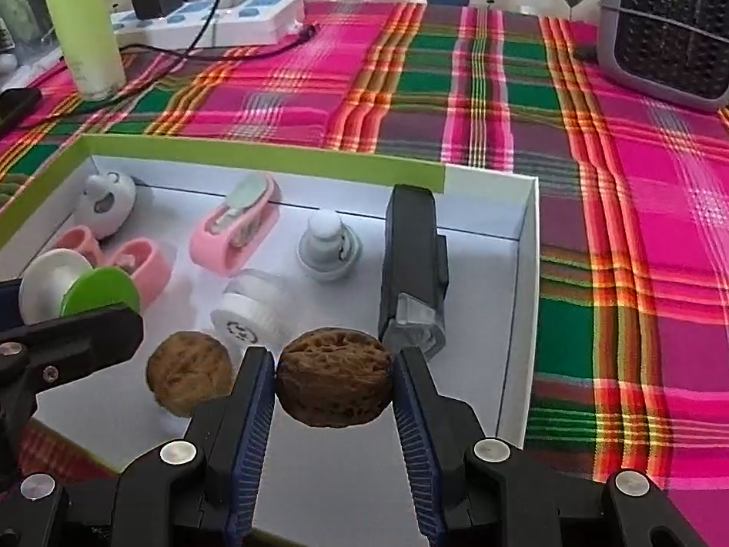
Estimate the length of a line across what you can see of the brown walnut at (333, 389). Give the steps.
Physical size ≈ 2.6 cm
Edges: (333, 327), (333, 427)
Size in pixels = 427 - 327 = 100 px
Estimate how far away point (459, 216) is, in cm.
19.4
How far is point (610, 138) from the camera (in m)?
0.24
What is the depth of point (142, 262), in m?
0.19
